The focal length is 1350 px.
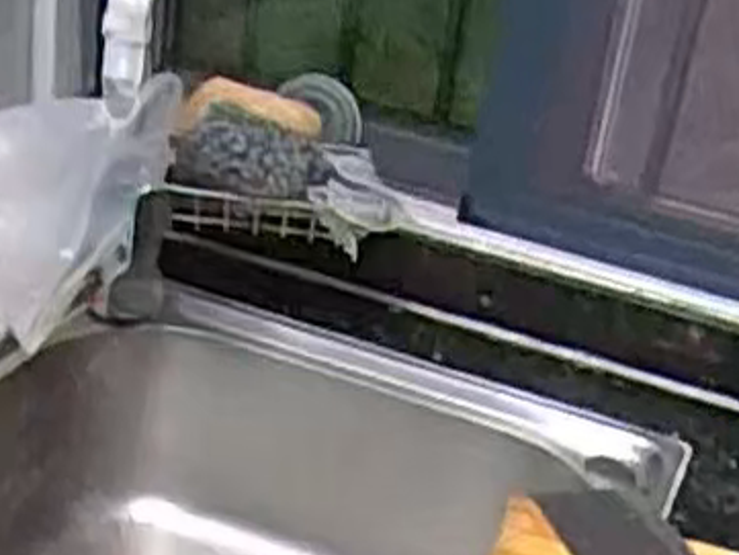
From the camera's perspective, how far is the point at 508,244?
102.8 centimetres

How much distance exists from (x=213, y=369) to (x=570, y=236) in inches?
11.31

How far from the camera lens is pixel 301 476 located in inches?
40.41

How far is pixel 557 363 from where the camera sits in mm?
1065

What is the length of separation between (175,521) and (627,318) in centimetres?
38.8

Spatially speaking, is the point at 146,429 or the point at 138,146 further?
the point at 146,429

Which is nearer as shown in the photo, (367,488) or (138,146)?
(138,146)

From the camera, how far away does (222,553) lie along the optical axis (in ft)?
3.489

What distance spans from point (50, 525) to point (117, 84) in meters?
0.450

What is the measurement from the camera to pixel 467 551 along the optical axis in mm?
1037

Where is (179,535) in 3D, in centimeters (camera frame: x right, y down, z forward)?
(-15.0, 20.4, 107.0)

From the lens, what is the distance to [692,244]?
39.82 inches

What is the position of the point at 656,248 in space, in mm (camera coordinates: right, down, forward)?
(214, -21, 1010)

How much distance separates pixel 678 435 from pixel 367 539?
25.3 cm

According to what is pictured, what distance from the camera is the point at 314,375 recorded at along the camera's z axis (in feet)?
3.283

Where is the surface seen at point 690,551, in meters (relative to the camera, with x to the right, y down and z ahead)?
(0.195, 0.166, 0.821)

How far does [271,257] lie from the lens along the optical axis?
1.041 m

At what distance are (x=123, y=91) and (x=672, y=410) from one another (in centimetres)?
48.8

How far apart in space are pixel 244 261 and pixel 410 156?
17.0cm

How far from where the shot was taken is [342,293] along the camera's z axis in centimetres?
106.6
